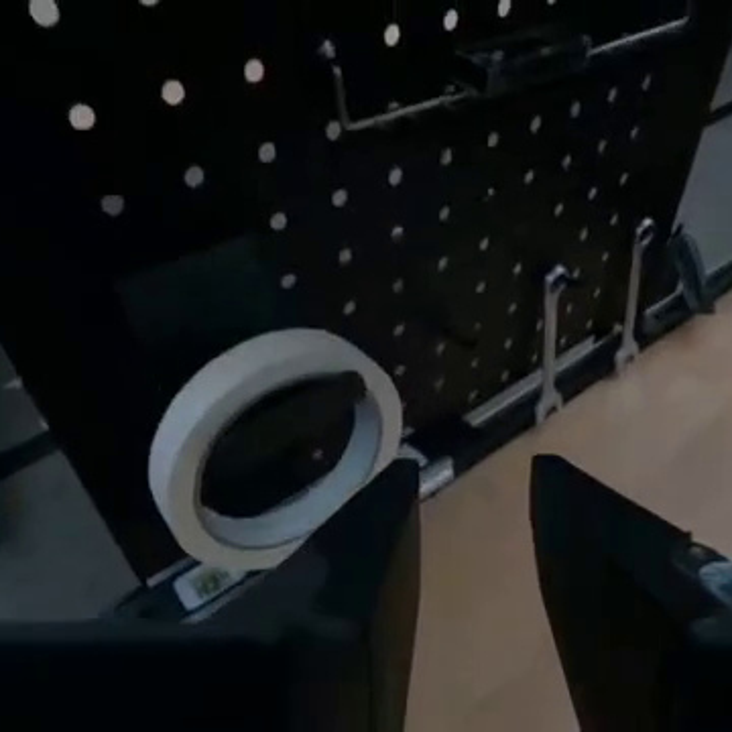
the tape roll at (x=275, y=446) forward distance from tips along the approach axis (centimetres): 11.5
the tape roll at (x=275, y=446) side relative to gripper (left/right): left
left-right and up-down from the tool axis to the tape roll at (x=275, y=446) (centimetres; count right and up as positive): [-5.9, -5.0]
